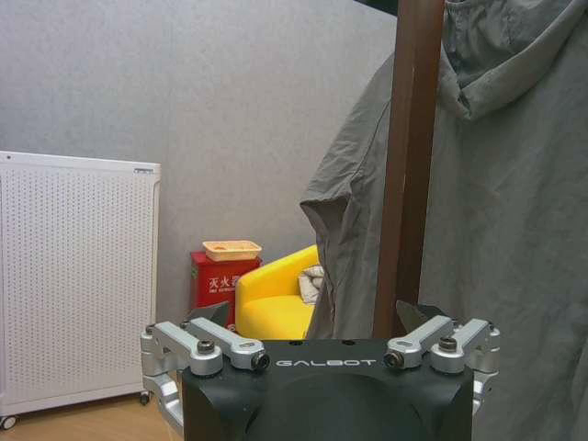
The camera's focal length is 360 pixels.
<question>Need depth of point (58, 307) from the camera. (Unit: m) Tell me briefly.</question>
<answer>The camera sees point (58, 307) at a depth of 1.288 meters.</answer>
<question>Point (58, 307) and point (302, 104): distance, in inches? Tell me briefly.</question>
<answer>The distance separating point (58, 307) and point (302, 104) is roughly 60.6 inches.</answer>
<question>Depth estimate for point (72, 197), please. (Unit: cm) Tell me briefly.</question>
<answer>The camera sees point (72, 197) at a depth of 123.9 centimeters.</answer>
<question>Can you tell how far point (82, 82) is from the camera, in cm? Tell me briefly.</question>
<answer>Seen from the camera, point (82, 82) lies at a depth of 155.0 centimeters.</answer>
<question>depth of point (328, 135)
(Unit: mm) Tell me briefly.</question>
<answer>Along the camera's viewing axis, point (328, 135) is 2169 millimeters out.</answer>
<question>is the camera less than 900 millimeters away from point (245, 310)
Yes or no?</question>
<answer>no</answer>
